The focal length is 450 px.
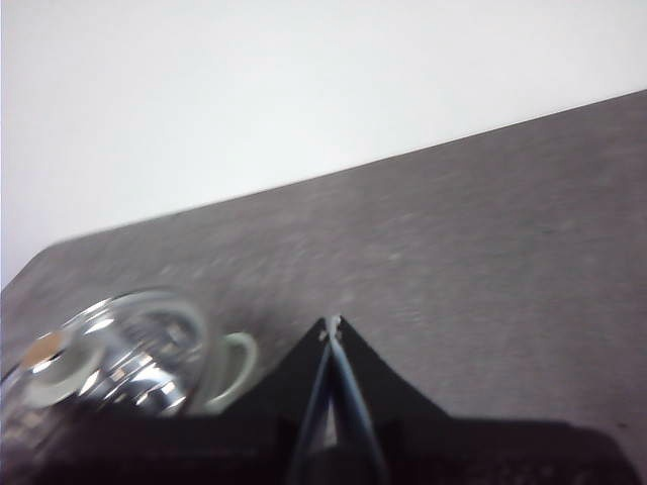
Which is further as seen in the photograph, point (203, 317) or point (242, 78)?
point (242, 78)

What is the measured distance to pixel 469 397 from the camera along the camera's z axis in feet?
1.366

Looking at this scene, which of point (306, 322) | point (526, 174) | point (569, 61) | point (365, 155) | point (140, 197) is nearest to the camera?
point (306, 322)

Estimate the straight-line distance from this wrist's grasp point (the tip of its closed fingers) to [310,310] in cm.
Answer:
44.9

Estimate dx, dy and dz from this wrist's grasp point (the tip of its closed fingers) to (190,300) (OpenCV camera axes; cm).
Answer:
(-13.6, 3.2, 30.7)

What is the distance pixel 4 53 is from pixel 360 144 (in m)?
0.627

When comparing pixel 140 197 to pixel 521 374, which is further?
pixel 140 197

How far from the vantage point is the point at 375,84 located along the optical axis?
0.745 metres

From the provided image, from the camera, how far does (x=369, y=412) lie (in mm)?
81

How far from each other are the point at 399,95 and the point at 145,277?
0.528m

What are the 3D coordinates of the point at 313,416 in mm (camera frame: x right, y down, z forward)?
(-4, 37, 95)

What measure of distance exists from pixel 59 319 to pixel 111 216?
0.284 meters

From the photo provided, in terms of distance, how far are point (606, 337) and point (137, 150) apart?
31.91 inches

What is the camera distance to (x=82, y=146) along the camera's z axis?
0.876 meters

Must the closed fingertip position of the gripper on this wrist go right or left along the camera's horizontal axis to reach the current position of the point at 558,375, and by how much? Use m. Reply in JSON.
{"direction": "right", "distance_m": 0.200}

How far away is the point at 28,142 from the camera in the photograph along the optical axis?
0.884 meters

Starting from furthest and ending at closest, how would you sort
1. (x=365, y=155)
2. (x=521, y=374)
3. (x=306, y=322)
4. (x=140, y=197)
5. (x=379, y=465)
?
(x=140, y=197) → (x=365, y=155) → (x=306, y=322) → (x=521, y=374) → (x=379, y=465)

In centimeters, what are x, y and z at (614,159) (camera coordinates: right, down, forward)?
(36.8, -10.7, 59.6)

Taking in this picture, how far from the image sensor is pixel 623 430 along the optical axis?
35.2 centimetres

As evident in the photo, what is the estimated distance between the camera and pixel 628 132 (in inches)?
24.68

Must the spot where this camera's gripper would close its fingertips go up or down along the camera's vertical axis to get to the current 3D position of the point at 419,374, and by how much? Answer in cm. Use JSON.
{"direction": "down", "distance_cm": 10.7}

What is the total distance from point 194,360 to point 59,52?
23.86 inches

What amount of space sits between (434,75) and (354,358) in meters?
0.705

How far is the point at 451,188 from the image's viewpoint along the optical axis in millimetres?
672

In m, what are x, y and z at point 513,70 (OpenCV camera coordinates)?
(0.280, -0.264, 0.708)

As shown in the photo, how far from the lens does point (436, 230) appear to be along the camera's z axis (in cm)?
61.0
